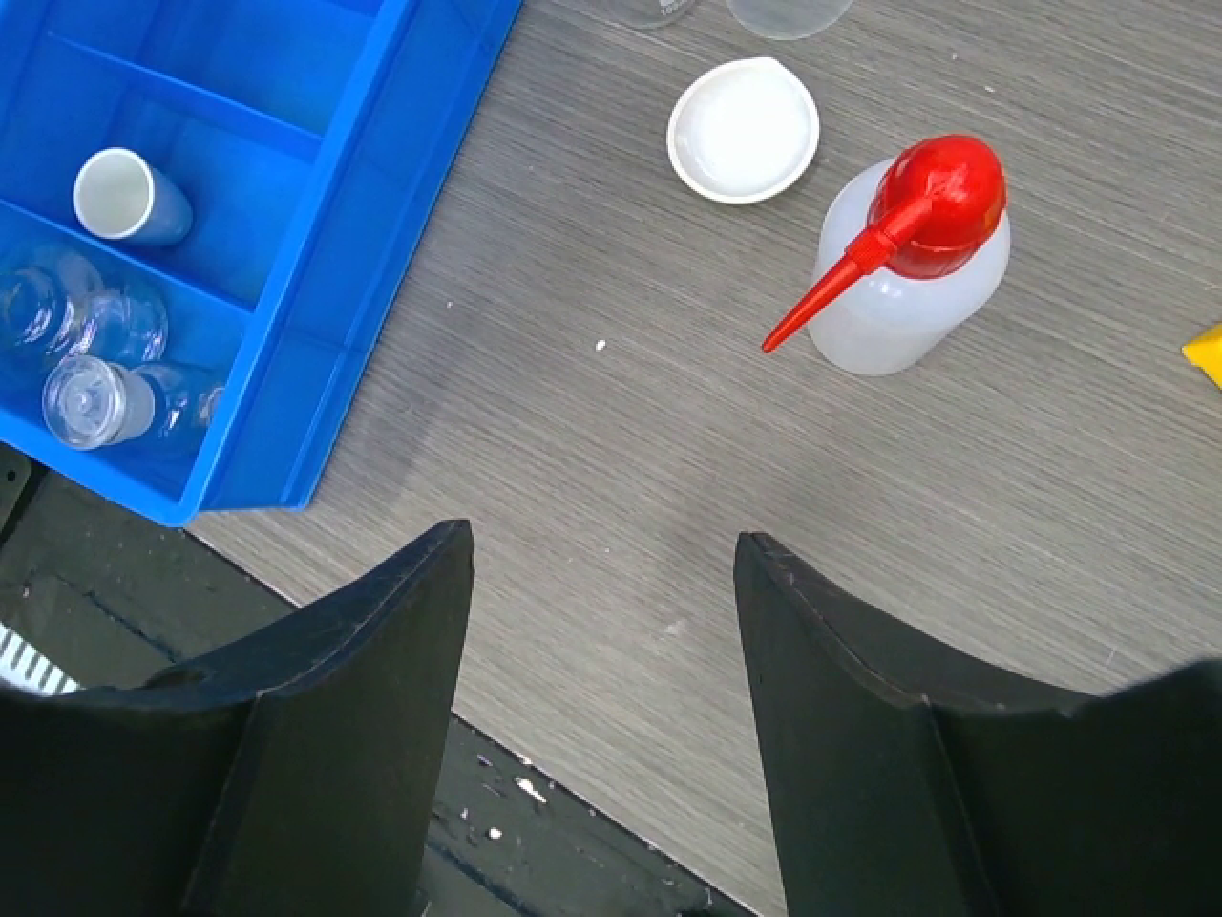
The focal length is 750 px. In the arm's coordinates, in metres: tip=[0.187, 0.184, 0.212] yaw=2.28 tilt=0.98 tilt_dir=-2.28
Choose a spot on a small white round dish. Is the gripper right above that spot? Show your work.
Small white round dish: pixel (745, 123)
Going straight down, the gripper lands at: (699, 534)
Error right in the picture ≈ 0.023 m
Error up in the picture ≈ 0.183 m
Picture right, in the arm's axes = (cos(yaw), sin(yaw)) = (cos(2.28), sin(2.28)) = (-0.651, 0.759)
Picture up, in the arm's axes = (-sin(yaw), cos(yaw)) = (-0.759, -0.651)
Move = error right * picture right + error up * picture up = 0.023 * (-0.651, 0.759) + 0.183 * (-0.759, -0.651) = (-0.154, -0.102) m
Goal = tip + move = (0.187, 0.184) + (-0.154, -0.102) = (0.033, 0.082) m
Length of the move = sqrt((-0.154)^2 + (-0.102)^2) = 0.185 m
Lined up (within 0.02 m)? 0.185 >= 0.02, so no
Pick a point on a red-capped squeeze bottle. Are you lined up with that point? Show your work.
Red-capped squeeze bottle: pixel (913, 243)
Going straight down, the gripper lands at: (699, 534)
Error right in the picture ≈ 0.072 m
Error up in the picture ≈ 0.081 m
Picture right, in the arm's axes = (cos(yaw), sin(yaw)) = (cos(2.28), sin(2.28)) = (-0.651, 0.759)
Picture up, in the arm's axes = (-sin(yaw), cos(yaw)) = (-0.759, -0.651)
Move = error right * picture right + error up * picture up = 0.072 * (-0.651, 0.759) + 0.081 * (-0.759, -0.651) = (-0.108, 0.002) m
Goal = tip + move = (0.187, 0.184) + (-0.108, 0.002) = (0.079, 0.186) m
Length of the move = sqrt((-0.108)^2 + 0.002^2) = 0.108 m
Lined up (within 0.02 m)? 0.108 >= 0.02, so no
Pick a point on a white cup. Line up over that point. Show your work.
White cup: pixel (125, 201)
Going straight down, the gripper lands at: (699, 534)
Error right in the picture ≈ -0.280 m
Error up in the picture ≈ 0.161 m
Picture right, in the arm's axes = (cos(yaw), sin(yaw)) = (cos(2.28), sin(2.28)) = (-0.651, 0.759)
Picture up, in the arm's axes = (-sin(yaw), cos(yaw)) = (-0.759, -0.651)
Move = error right * picture right + error up * picture up = -0.280 * (-0.651, 0.759) + 0.161 * (-0.759, -0.651) = (0.060, -0.317) m
Goal = tip + move = (0.187, 0.184) + (0.060, -0.317) = (0.247, -0.133) m
Length of the move = sqrt(0.060^2 + (-0.317)^2) = 0.323 m
Lined up before the move (within 0.02 m)? 0.323 >= 0.02, so no
